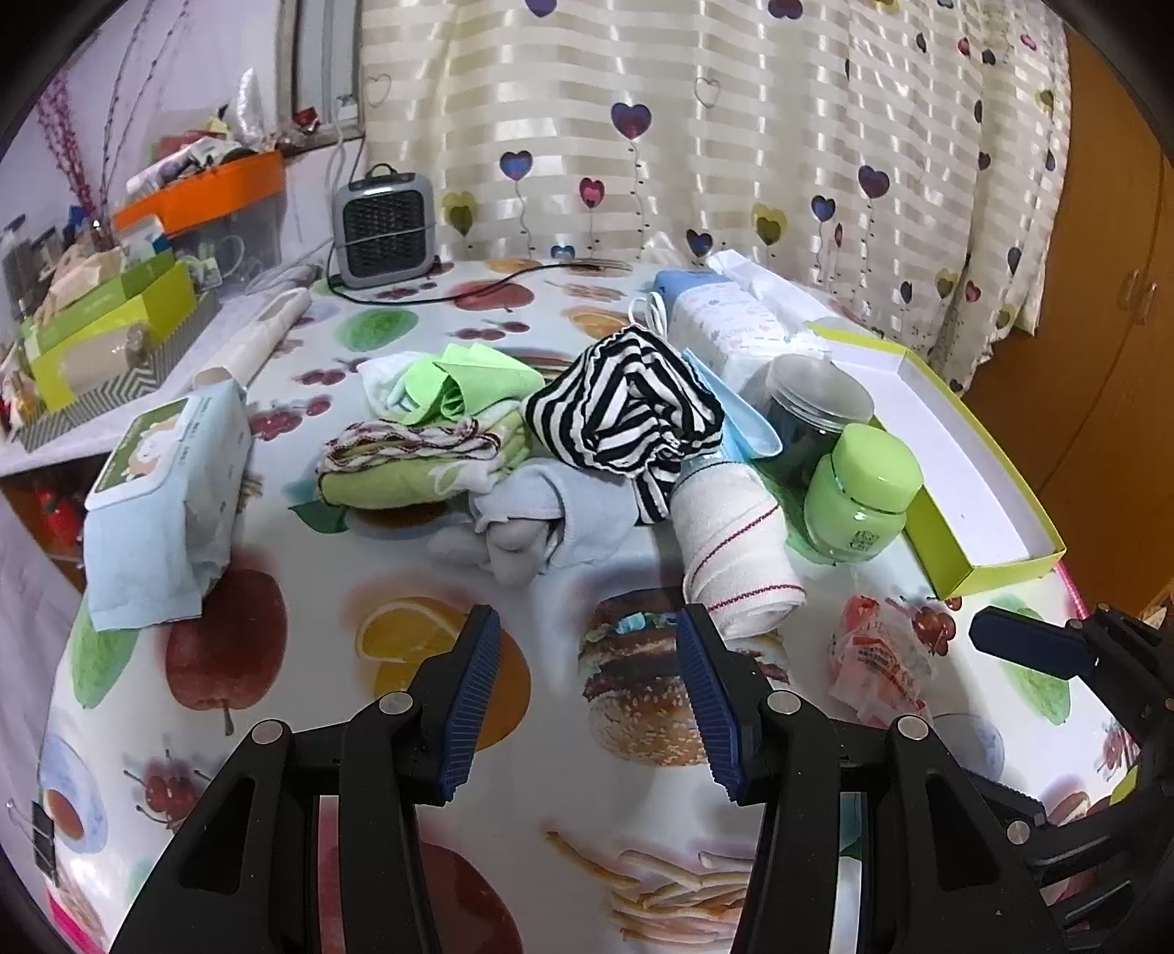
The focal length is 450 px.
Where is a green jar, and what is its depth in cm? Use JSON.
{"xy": [862, 492], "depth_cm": 18.8}
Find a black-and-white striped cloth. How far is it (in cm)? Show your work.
Pixel: (629, 409)
Opposite edges: (569, 367), (687, 457)
Apparent size = √((687 − 569)² + (457 − 367)²) = 148 px
Real size ≈ 6.6 cm
Distance = focal length × real size ÷ apparent size = 450 × 6.6 ÷ 148 = 20.1 cm
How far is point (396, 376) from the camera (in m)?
0.24
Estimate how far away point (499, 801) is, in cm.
13.4
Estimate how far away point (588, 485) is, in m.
0.19
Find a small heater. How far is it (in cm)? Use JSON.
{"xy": [385, 216], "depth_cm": 39.6}
